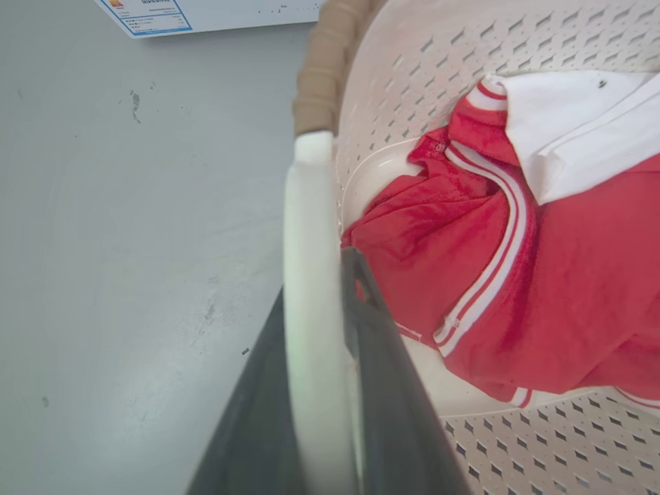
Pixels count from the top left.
Of the surface at (592, 82) and the surface at (24, 229), nearest the camera position is the surface at (592, 82).
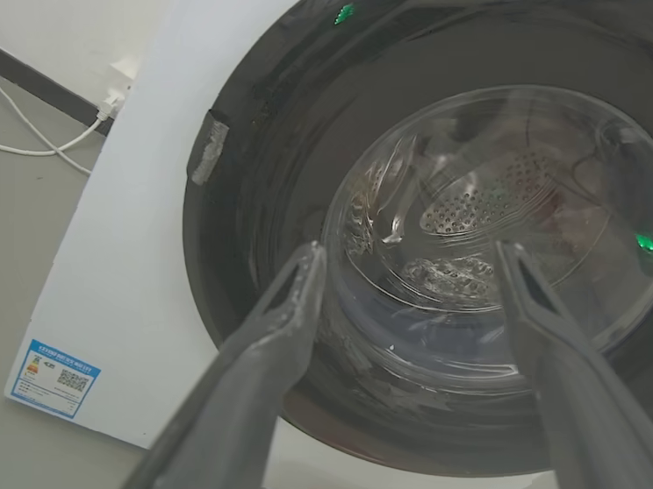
Of the surface at (428, 288) and the surface at (162, 77), nearest the camera position is the surface at (162, 77).
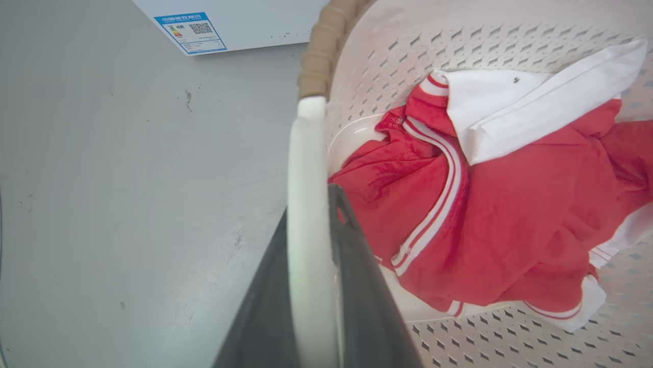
Of the surface at (417, 137) and the surface at (112, 169), nearest the camera position is the surface at (417, 137).
